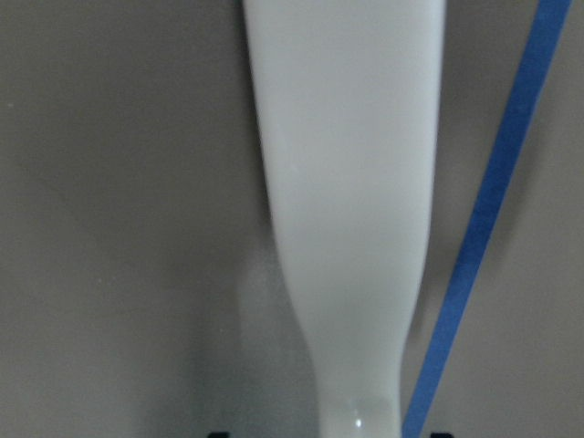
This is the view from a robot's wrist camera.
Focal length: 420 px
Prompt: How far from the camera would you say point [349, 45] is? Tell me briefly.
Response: Roughly 11.7 centimeters.

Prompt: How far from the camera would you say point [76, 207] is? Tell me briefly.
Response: Roughly 15.4 centimeters.

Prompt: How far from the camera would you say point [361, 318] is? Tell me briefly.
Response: Roughly 14.3 centimeters.

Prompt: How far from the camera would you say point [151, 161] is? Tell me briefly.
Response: Roughly 14.7 centimeters.

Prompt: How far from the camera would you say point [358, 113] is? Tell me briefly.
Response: Roughly 12.4 centimeters.

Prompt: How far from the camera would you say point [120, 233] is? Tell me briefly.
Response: Roughly 15.8 centimeters.

